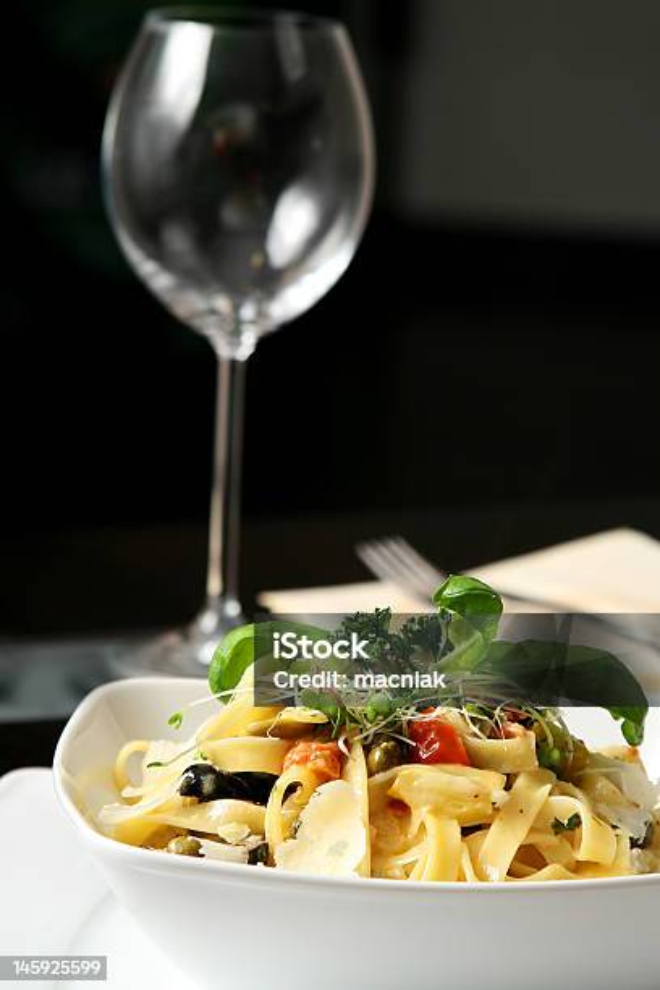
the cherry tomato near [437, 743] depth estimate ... 25 inches
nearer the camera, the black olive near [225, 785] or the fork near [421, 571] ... the black olive
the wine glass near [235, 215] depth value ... 36 inches
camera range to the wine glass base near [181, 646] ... 36 inches
